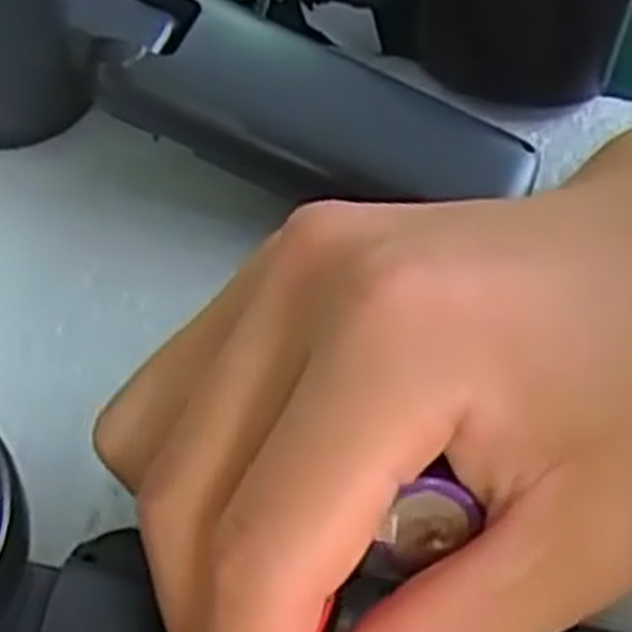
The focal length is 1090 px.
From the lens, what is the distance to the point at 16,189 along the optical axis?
275mm

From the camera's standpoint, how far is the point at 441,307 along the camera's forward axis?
14.7 centimetres

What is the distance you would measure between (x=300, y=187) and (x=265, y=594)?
12.6cm

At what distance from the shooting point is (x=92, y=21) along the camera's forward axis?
258mm

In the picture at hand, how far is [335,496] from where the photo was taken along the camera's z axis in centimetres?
14.7

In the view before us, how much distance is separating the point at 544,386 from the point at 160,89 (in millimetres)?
133

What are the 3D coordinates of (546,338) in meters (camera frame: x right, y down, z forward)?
(0.033, 0.003, 0.155)

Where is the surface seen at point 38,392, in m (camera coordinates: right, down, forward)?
(-0.061, 0.017, 0.238)

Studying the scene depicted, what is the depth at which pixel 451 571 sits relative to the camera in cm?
16.2

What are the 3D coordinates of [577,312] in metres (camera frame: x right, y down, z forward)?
(0.039, 0.000, 0.161)

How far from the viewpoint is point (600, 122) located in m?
0.291

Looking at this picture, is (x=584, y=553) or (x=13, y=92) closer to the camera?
(x=584, y=553)

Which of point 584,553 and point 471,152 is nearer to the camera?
point 584,553

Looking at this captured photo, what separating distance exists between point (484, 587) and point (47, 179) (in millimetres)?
169

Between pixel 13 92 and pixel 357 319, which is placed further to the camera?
pixel 13 92

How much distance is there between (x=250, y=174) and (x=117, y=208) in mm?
39

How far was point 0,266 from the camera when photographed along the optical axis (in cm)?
25.8

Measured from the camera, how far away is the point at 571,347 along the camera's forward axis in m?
0.158

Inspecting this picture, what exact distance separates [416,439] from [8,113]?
0.525 ft

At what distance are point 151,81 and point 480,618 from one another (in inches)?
5.82

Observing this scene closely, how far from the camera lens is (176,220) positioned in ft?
0.877
